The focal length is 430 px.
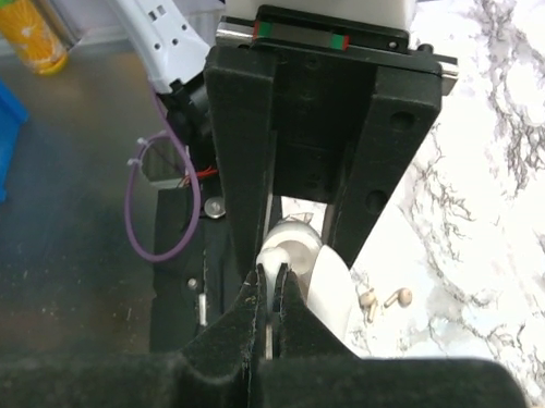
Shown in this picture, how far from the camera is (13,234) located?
564 millimetres

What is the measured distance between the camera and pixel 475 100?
1.908ft

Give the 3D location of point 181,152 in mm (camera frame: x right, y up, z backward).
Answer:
(-108, 61, -520)

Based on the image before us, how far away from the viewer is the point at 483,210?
1.643 ft

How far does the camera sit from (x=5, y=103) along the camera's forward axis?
0.617 meters

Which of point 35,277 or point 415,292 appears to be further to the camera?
point 35,277

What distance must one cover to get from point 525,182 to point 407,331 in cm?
24.4

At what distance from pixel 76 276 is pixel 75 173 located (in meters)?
0.155

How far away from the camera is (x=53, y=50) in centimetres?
68.2

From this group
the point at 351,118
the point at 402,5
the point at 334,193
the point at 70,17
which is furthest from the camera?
the point at 70,17

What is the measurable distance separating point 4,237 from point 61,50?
31.5 centimetres

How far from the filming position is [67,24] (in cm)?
71.9

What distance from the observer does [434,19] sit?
2.190ft

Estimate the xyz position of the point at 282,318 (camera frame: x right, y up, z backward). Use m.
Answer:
(0.002, -0.026, -0.098)

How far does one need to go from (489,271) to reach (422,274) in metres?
0.075

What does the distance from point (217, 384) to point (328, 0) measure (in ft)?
0.398

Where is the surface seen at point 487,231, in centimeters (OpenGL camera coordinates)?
(25.2, -3.2, -48.8)

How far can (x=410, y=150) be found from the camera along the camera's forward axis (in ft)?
0.454

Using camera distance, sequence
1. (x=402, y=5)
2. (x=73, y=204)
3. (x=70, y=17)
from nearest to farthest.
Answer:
(x=402, y=5) → (x=73, y=204) → (x=70, y=17)

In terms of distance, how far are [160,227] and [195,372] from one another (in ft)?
1.695

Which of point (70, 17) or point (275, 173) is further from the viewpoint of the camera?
point (70, 17)

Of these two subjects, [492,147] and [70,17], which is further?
[70,17]

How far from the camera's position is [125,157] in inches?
23.75
